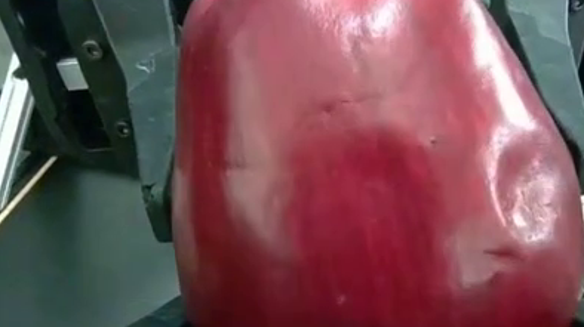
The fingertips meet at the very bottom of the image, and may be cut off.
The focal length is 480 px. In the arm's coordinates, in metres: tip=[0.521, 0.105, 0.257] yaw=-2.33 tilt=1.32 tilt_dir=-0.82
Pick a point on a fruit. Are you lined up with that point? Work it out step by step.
Fruit: at (371, 219)
Where the gripper would land if it went straight down: (385, 309)
Gap right in the picture ≈ -0.015 m
Gap up in the picture ≈ -0.022 m, ignoring height (the point only appears above the landing spot because of the viewpoint)
Picture right, in the arm's axes = (cos(yaw), sin(yaw)) = (cos(-2.33), sin(-2.33)) = (-0.688, -0.725)
Picture up, in the arm's axes = (-sin(yaw), cos(yaw)) = (0.725, -0.688)
Move = gap right × picture right + gap up × picture up = -0.015 × (-0.688, -0.725) + (-0.022) × (0.725, -0.688) = (-0.006, 0.026) m
New position = tip + move = (0.521, 0.105) + (-0.006, 0.026) = (0.515, 0.131) m
Length of the move = √((-0.006)² + 0.026²) = 0.027 m
Lined up (within 0.02 m)? 0.027 ≥ 0.02, so no
